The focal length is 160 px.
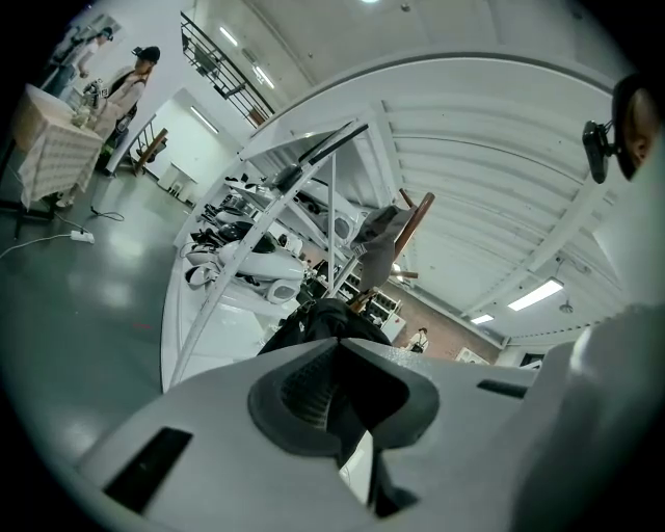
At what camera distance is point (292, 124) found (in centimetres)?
201.0

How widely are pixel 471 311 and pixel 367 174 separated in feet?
15.562

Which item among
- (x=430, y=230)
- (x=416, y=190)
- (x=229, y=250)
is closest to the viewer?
(x=229, y=250)

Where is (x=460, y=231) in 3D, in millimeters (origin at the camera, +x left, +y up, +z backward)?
(-1801, 449, -1877)

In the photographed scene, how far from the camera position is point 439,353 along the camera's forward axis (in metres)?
3.669

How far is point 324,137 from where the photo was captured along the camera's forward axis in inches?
25.53

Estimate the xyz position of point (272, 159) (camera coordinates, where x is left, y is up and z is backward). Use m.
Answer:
(0.584, 0.966, -1.257)

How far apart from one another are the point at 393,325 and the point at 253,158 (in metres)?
5.174

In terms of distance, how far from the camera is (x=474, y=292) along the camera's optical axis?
2816 mm

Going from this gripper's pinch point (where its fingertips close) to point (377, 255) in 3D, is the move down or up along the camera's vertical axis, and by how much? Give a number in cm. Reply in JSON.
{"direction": "up", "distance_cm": 7.2}

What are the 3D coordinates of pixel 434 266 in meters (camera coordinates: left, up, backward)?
(-2.292, -0.094, -3.257)

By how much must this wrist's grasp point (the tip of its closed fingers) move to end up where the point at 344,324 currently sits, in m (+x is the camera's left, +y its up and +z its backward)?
(-0.009, -0.065, -0.174)

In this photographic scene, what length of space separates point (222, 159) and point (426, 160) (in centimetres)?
496.0

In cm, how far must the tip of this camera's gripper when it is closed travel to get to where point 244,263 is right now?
62.0

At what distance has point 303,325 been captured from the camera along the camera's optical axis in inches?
9.55

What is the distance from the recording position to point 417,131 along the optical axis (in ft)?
3.822

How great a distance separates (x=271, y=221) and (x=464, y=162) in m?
1.777

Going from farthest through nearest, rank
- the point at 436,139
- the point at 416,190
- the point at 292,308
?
the point at 416,190 > the point at 436,139 > the point at 292,308

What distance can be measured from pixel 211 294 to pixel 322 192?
0.595 metres

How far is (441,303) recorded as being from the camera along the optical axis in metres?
4.140

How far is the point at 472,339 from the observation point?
346.4cm

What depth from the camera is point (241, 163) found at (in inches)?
66.59

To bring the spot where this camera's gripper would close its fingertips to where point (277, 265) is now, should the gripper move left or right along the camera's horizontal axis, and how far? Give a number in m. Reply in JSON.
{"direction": "left", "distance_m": 0.271}

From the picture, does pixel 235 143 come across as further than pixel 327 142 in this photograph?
Yes

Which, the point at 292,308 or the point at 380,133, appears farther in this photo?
the point at 380,133

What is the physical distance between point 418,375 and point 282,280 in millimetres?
712
